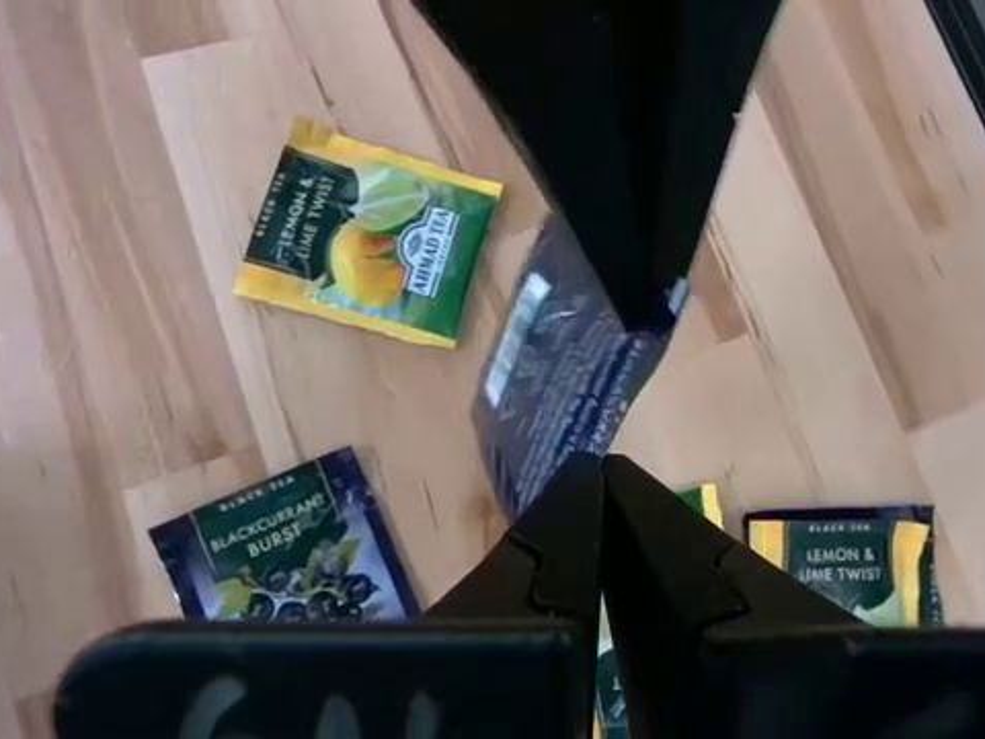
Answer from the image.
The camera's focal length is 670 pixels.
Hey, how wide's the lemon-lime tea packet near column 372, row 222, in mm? about 76 mm
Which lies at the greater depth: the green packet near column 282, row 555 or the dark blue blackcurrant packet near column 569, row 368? the green packet
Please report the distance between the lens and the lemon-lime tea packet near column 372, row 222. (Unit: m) about 0.232 m
